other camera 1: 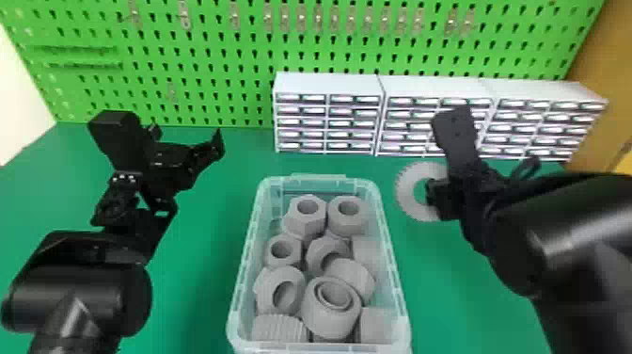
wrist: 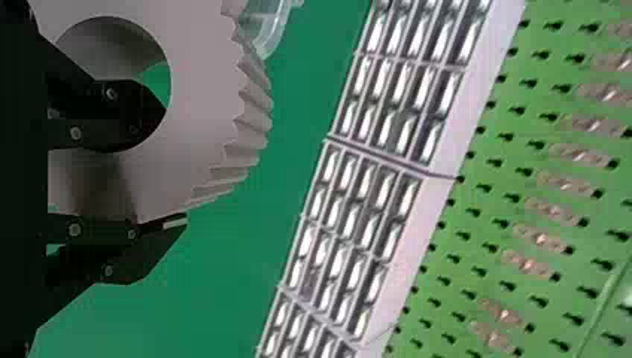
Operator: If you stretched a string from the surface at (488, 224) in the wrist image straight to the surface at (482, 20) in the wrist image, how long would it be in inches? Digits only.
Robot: 13.8
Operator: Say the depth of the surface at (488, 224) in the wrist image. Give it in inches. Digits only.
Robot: 23.5
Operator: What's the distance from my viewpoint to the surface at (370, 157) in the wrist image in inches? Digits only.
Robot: 22.7
